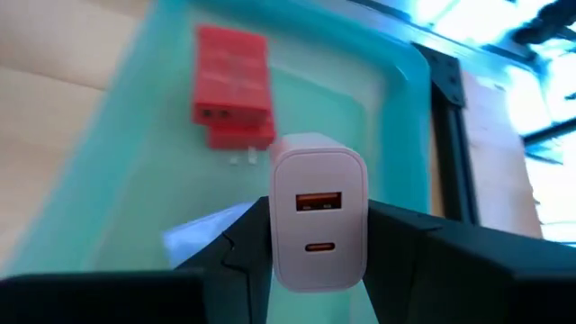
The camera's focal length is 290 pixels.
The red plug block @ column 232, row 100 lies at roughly 171 millimetres from the camera.
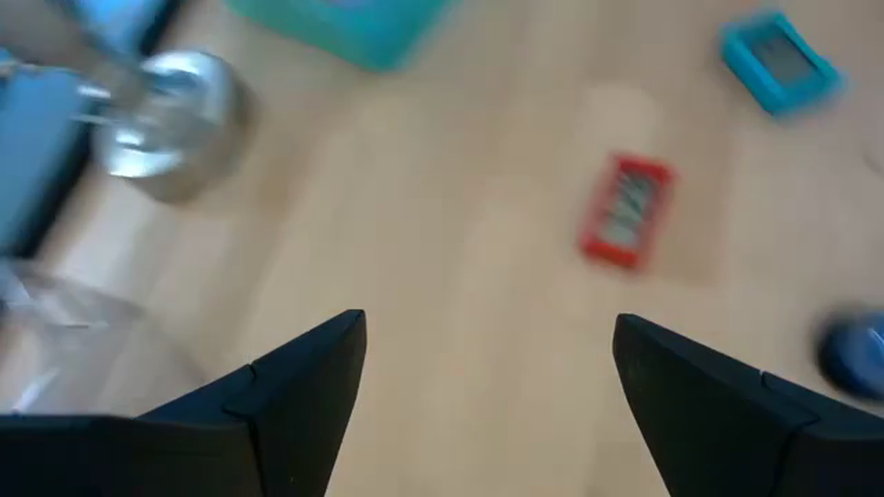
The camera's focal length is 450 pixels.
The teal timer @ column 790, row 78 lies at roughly 254 millimetres from the camera.
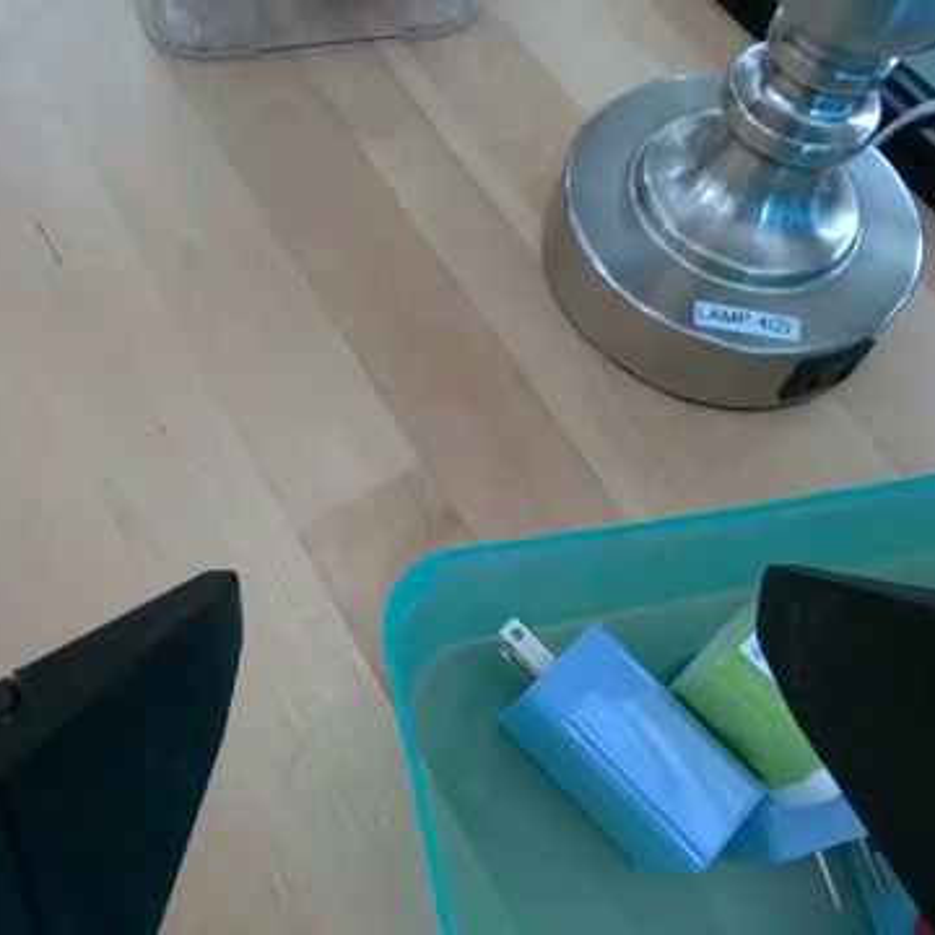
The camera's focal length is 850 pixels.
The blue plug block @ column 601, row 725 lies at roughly 198 millimetres from the camera.
